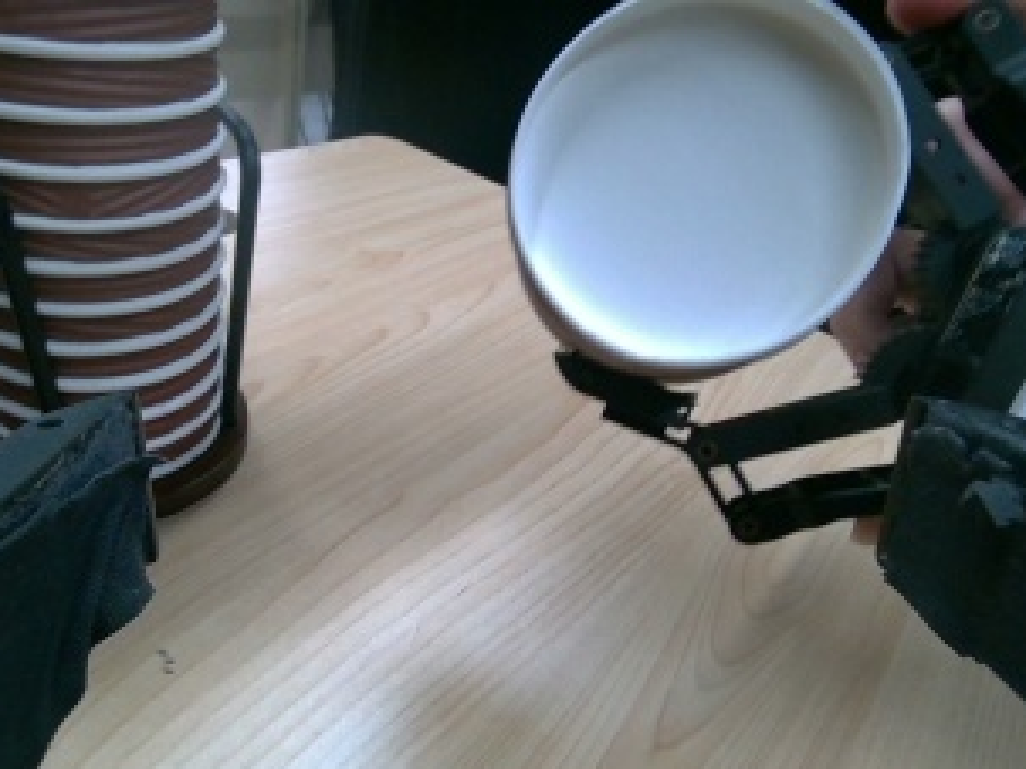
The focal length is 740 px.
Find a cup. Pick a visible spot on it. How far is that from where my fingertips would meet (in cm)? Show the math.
Where the fingertips would meet: pixel (507, 448), depth ≈ 11.2 cm
Cup: pixel (712, 160), depth ≈ 12.1 cm
Forward = object depth - fingertip depth = 12.1 - 11.2 = 0.9 cm
Right of the fingertips ≈ 3.5 cm
Down from the fingertips ≈ -4.7 cm
Straight-line distance = sqrt(forward^2 + right^2 + down^2) = sqrt(0.9^2 + 3.5^2 + (-4.7)^2) = 5.9 cm
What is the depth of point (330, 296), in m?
0.41
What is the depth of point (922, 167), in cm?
16.8
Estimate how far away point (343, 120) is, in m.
1.59
